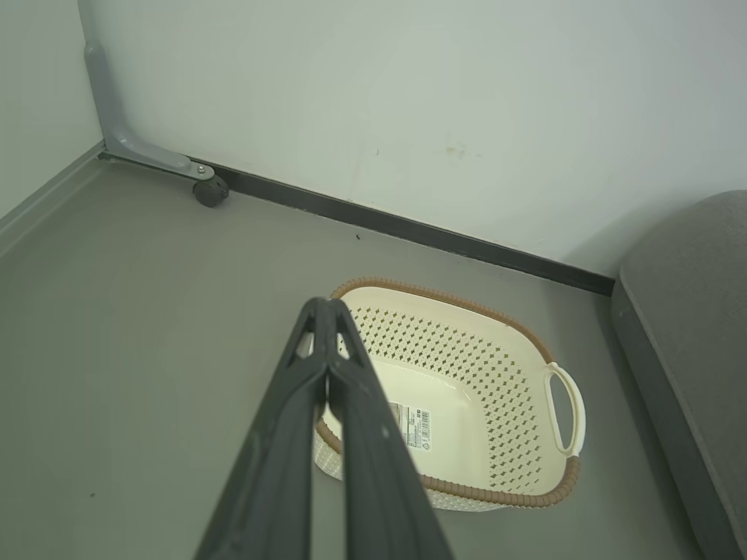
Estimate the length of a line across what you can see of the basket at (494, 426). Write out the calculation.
True size ≈ 26.2 cm
Opposite edges: (430, 290), (533, 507)
Size in the image = √((533 − 430)² + (507 − 290)²) = 240 px
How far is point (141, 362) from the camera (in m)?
0.52
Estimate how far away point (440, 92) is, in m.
0.58
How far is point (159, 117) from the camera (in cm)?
70.1
